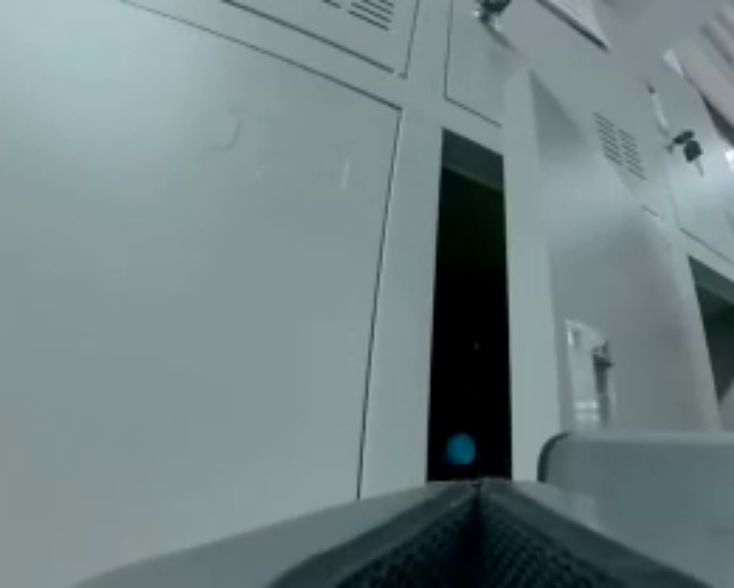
What depth does the camera see point (451, 558) at?
Options: 0.09 m | 0.05 m
Answer:
0.09 m
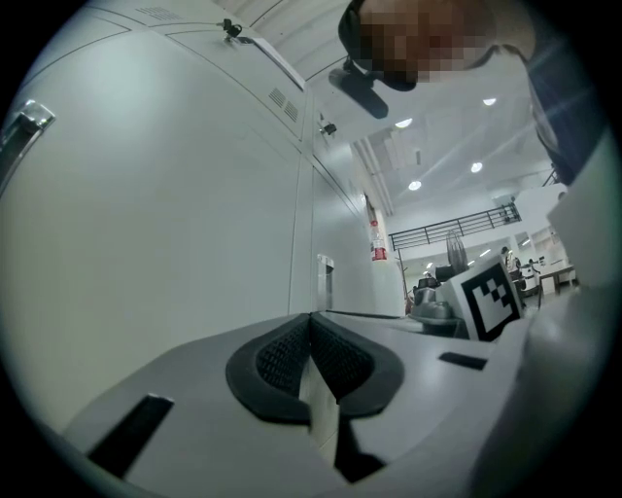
What depth does the camera see point (240, 126) at?
Options: 0.11 m | 0.22 m | 0.06 m | 0.42 m
Answer:
0.11 m
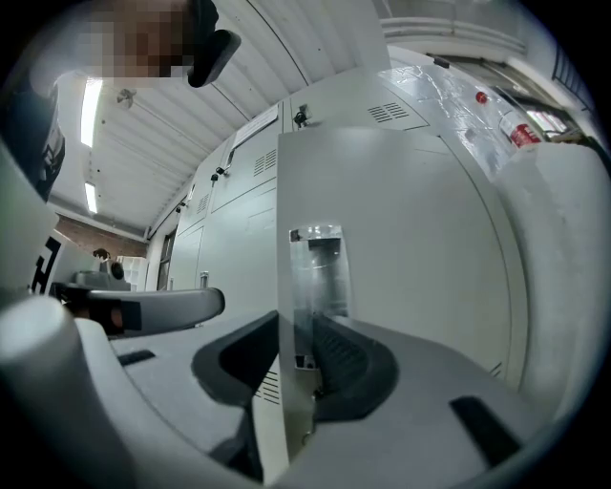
What depth does the camera see point (240, 329) at?
Options: 0.07 m | 0.04 m
Answer:
0.07 m
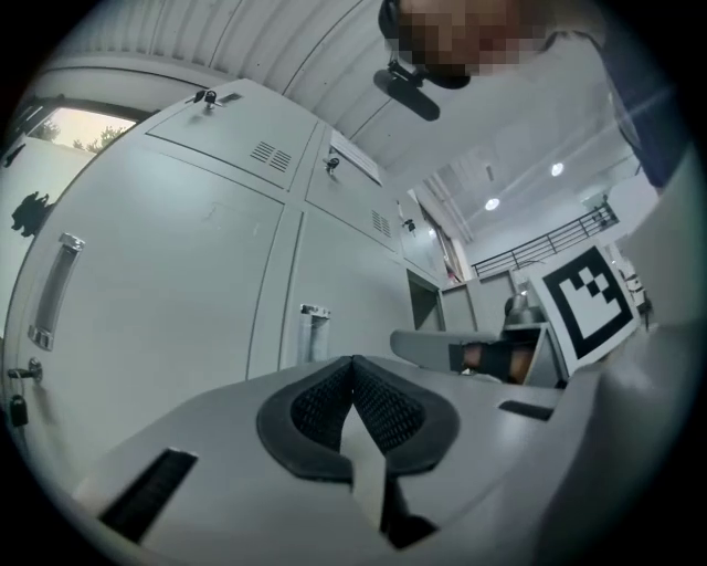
What depth does the camera see point (345, 263) at?
Options: 0.16 m | 0.47 m | 0.09 m | 0.27 m
Answer:
0.27 m
